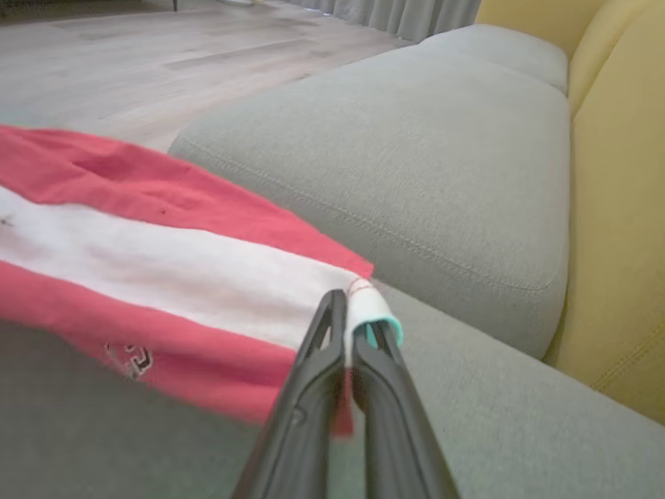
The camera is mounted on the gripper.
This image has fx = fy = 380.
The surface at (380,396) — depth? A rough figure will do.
3 inches
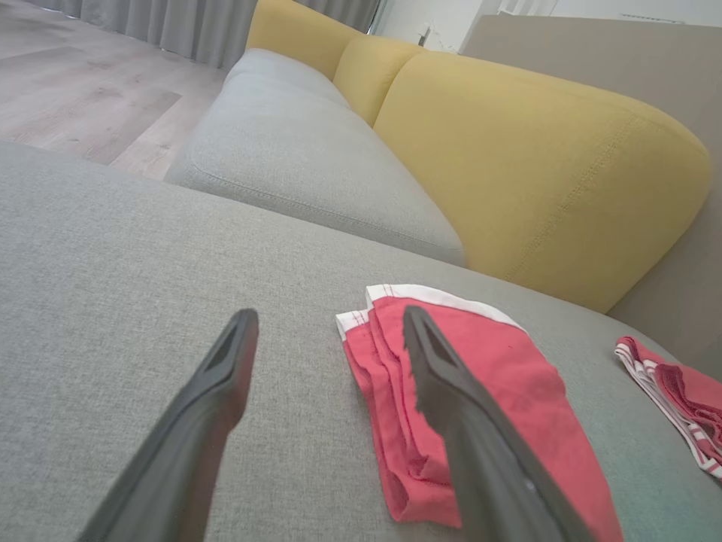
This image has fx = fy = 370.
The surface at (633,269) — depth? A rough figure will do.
29 inches
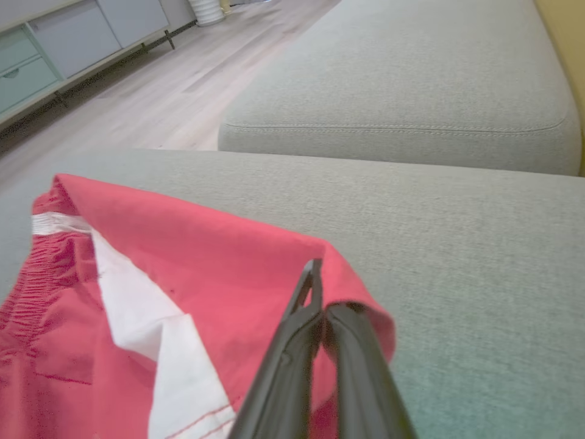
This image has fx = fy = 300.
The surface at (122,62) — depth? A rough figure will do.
104 inches
